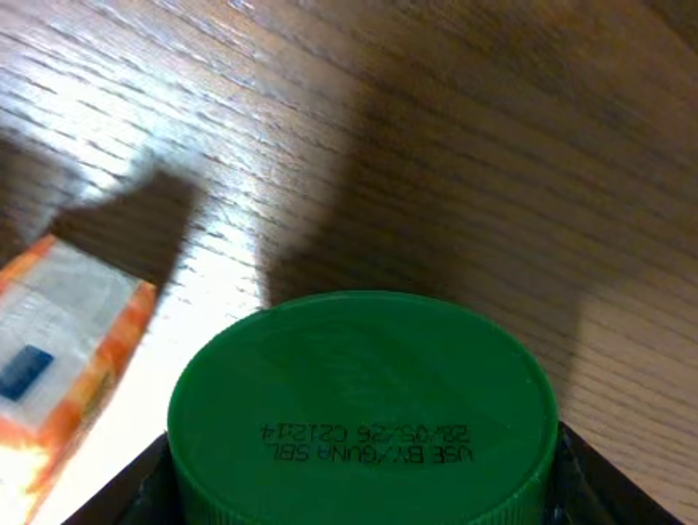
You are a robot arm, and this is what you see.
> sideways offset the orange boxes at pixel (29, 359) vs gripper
5.2 centimetres to the left, approximately.
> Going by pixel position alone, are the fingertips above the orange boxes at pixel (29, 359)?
No.
